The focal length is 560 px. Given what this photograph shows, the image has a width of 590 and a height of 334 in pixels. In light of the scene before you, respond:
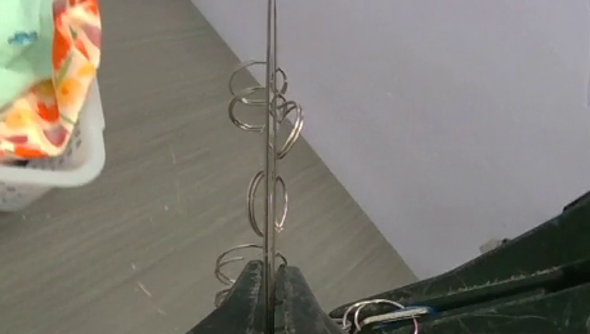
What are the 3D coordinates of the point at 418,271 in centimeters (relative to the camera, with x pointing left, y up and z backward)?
(-17.8, -15.3, -80.7)

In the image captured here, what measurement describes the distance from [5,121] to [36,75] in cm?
4.9

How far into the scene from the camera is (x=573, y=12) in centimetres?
63.8

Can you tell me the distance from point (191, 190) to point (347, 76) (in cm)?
29.6

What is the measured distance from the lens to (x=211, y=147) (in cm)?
69.6

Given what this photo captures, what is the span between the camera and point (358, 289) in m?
0.699

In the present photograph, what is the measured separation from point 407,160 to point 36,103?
489mm

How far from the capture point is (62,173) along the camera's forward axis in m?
0.417

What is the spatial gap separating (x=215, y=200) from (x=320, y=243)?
0.501ft

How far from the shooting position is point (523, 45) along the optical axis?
0.672 meters

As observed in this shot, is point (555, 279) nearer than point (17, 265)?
Yes

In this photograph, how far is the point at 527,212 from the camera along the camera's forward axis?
0.714 m

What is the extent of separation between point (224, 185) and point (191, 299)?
16.9cm

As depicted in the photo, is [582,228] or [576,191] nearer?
[582,228]

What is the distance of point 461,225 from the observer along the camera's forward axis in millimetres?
756

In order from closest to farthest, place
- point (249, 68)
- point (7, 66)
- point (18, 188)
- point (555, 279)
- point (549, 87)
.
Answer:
1. point (555, 279)
2. point (18, 188)
3. point (7, 66)
4. point (549, 87)
5. point (249, 68)

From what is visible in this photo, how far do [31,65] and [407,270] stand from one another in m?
0.548

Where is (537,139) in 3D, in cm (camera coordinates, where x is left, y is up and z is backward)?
(-29.5, 3.2, -68.8)

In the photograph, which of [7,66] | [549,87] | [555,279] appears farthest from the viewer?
[549,87]

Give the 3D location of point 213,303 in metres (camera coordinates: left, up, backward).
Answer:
(0.083, -0.139, -0.555)

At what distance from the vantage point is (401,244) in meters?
0.807

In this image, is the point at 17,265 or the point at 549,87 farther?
the point at 549,87

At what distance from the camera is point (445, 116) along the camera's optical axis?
2.431 feet
